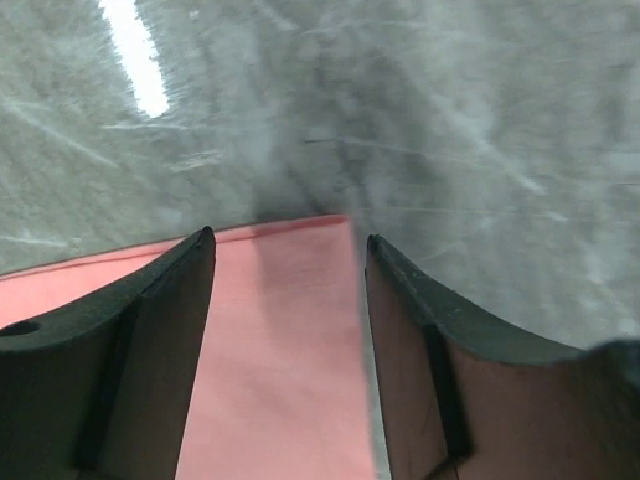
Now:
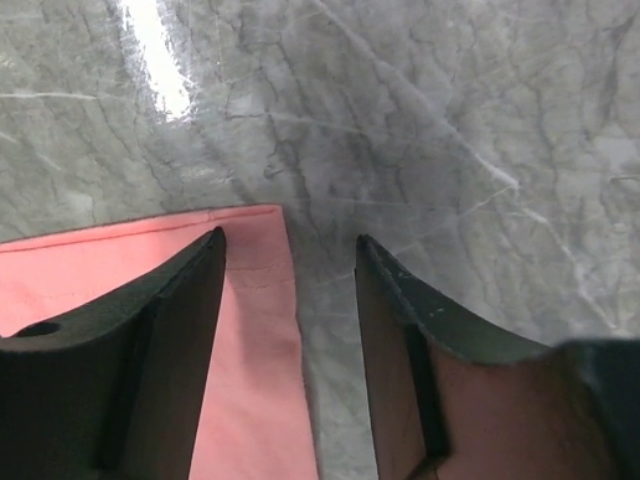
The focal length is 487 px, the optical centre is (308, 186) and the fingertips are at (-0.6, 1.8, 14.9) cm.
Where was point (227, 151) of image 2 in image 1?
[302, 170]
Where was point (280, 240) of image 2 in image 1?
[346, 245]
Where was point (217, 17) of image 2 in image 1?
[299, 60]
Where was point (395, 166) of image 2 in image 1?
[442, 179]
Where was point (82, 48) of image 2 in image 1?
[180, 86]
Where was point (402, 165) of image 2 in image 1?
[448, 178]
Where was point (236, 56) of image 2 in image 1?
[313, 91]
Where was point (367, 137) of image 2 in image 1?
[421, 156]
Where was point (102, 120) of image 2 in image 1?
[194, 146]
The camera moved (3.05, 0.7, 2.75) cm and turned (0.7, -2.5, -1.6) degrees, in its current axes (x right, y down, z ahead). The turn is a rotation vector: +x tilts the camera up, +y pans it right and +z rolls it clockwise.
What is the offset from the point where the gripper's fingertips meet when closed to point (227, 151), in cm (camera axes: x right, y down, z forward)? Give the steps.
Match in image 1: (302, 170)
Lens distortion: small
Without the rotation = (302, 170) rotated by (-0.7, 2.5, 1.6) degrees = (324, 176)
Disparity in x = 324 − 227 = 97 px
Pixels from centre = 324 − 308 = 16 px
Depth = (focal length × move right − pixels from centre × move ahead) / disparity = (487 × 3.05 − 16 × 2.75) / 97 = (1485.35 − 44) / 97 = 1441.35 / 97 = 14.9 cm
Right of the camera = (x − centre x) × depth / focal length = (227 − 308) × 14.9 / 487 = -2.5 cm
Down from the camera = (y − centre y) × depth / focal length = (151 − 186) × 14.9 / 487 = -1.1 cm
Offset = (right, down, depth) − fingertips = (-2.5, -1.1, 14.9) − (-0.6, 1.8, 14.9) = (-1.9, -2.9, 0.0) cm
Would closing now pinch that exact spot? no
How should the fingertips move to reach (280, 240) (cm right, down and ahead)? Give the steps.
Match in image 1: (346, 245)
Lens distortion: small
Without the rotation = (346, 245) rotated by (-0.7, 2.5, 1.6) degrees = (366, 253)
Disparity in x = 366 − 280 = 86 px
Pixels from centre = 366 − 308 = 58 px
Depth = (focal length × move right − pixels from centre × move ahead) / disparity = (487 × 3.05 − 58 × 2.75) / 86 = (1485.35 − 159.5) / 86 = 1325.85 / 86 = 15.4 cm
Right of the camera = (x − centre x) × depth / focal length = (280 − 308) × 15.4 / 487 = -0.9 cm
Down from the camera = (y − centre y) × depth / focal length = (240 − 186) × 15.4 / 487 = 1.7 cm
Offset = (right, down, depth) − fingertips = (-0.9, 1.7, 15.4) − (-0.6, 1.8, 14.9) = (-0.3, -0.1, 0.5) cm
Would closing now pinch that exact spot? yes
